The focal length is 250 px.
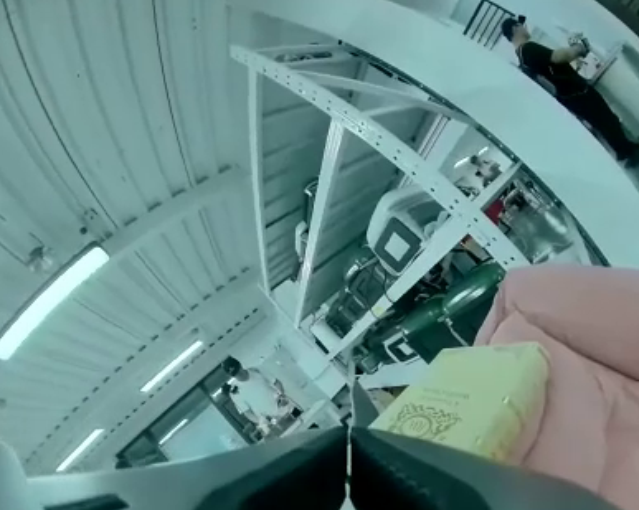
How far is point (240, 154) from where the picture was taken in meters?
2.40

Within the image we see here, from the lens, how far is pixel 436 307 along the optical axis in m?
0.96

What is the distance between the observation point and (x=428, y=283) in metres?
1.59

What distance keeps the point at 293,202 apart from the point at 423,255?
1111 mm

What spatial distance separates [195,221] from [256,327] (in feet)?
10.03

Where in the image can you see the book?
[468,400]

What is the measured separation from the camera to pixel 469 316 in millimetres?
748

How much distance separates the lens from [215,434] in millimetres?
4088

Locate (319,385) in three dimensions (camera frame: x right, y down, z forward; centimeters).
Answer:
(-3.5, 245.6, 431.0)

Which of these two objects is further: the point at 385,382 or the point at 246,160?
the point at 246,160

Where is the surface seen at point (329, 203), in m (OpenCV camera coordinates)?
(0.036, -0.196, 0.961)

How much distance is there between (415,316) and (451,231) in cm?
58.9

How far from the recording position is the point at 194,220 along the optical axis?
2579 mm

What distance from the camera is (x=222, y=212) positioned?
2822 millimetres

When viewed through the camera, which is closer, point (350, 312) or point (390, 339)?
point (390, 339)

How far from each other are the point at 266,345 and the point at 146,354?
7.504ft

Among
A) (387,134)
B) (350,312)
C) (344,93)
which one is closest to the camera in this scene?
(387,134)

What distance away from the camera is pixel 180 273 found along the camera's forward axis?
2.95 metres
